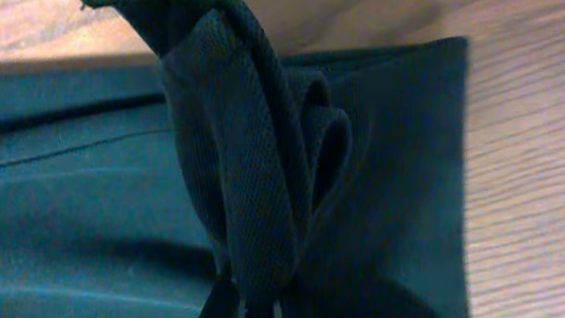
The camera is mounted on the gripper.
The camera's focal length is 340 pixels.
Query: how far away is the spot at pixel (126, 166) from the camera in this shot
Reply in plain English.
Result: The distance from the camera to the spot at pixel (126, 166) is 14.3 centimetres.
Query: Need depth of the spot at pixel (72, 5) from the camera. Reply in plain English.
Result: From the lens, the spot at pixel (72, 5) is about 13.1 centimetres away.
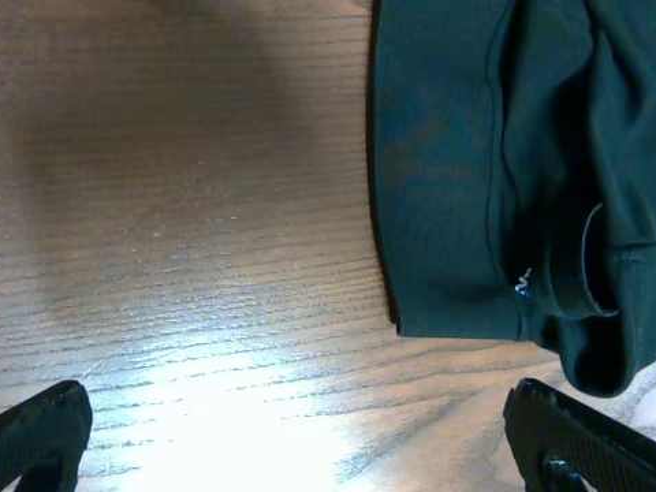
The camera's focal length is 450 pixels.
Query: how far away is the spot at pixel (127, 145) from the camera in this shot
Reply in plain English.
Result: The distance from the camera to the spot at pixel (127, 145) is 16.3 centimetres.
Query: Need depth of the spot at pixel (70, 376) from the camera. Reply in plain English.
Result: From the lens, the spot at pixel (70, 376) is about 15.9 centimetres away.
